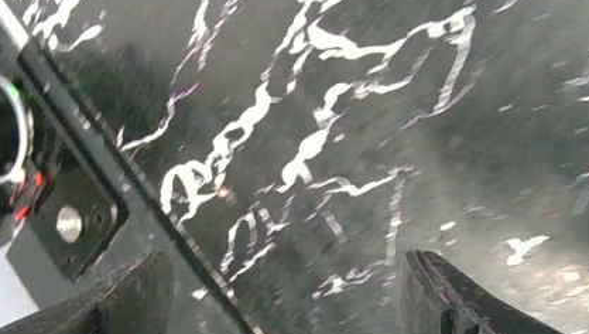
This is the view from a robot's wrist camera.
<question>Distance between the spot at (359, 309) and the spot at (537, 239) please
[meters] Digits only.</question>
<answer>0.086</answer>
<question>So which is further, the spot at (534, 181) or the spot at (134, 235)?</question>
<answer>spot at (134, 235)</answer>
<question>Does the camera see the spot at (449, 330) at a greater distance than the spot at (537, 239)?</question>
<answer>No.</answer>
